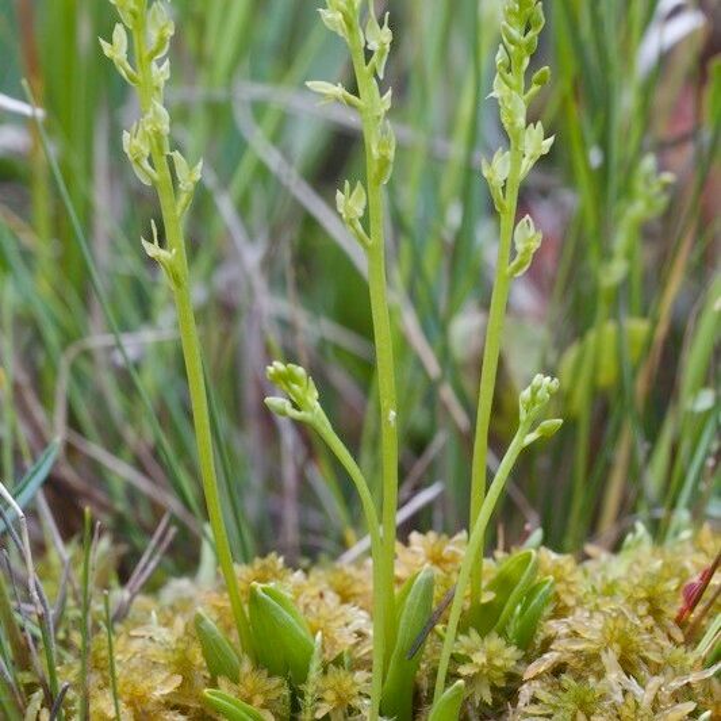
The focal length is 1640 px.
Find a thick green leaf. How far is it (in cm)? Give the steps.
Location: (280, 633)
Opposite edges: (259, 583), (300, 683)
Size in pixels = √((300 - 259)² + (683 - 583)²) = 108 px
Real size ≈ 1.4 cm
Distance from the camera = focal length · real size / size in pixels = 1640 · 1.4 / 108 = 21.3 cm
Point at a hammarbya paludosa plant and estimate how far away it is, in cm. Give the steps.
Location: (490, 502)
Opposite edges: (433, 700), (544, 378)
Size in pixels = √((544 - 433)² + (700 - 378)²) = 341 px
Real size ≈ 4.3 cm
Distance from the camera = focal length · real size / size in pixels = 1640 · 4.3 / 341 = 20.7 cm
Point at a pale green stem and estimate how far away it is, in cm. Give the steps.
Location: (382, 326)
Opposite edges: (355, 29), (376, 710)
Size in pixels = √((376 - 355)² + (710 - 29)²) = 681 px
Real size ≈ 8.4 cm
Distance from the camera = focal length · real size / size in pixels = 1640 · 8.4 / 681 = 20.2 cm
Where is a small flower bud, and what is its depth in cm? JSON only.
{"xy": [379, 42], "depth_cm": 19.9}
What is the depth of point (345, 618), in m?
0.234
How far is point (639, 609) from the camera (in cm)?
23.4
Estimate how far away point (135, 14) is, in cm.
19.8
